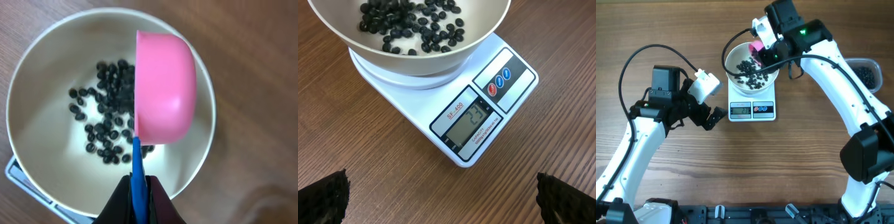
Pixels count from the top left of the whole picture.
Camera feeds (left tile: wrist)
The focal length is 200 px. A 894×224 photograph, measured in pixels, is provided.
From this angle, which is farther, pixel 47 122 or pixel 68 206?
pixel 47 122

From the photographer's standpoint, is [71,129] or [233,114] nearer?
[71,129]

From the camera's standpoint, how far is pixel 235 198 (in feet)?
0.88

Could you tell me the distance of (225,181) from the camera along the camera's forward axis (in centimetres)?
26.7

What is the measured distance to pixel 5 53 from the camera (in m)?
0.26

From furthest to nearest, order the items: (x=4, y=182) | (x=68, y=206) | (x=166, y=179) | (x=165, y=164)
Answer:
(x=4, y=182), (x=165, y=164), (x=166, y=179), (x=68, y=206)

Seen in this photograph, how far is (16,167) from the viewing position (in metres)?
0.24

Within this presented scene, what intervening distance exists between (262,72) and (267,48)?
33 millimetres

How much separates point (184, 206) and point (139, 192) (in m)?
0.22

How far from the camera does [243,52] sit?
268 millimetres

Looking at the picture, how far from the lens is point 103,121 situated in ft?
0.72

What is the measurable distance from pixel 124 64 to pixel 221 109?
5.49 inches

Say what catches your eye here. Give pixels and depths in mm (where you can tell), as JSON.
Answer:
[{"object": "pink scoop", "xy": [166, 87]}, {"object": "bowl", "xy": [37, 155], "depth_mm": 175}]

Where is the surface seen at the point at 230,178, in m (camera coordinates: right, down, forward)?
(0.107, 0.087, 0.267)

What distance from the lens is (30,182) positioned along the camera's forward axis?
24.3 cm

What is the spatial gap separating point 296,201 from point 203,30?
0.26 metres

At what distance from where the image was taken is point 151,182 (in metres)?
0.08

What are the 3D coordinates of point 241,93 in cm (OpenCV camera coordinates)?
(12.1, -2.4, 26.8)
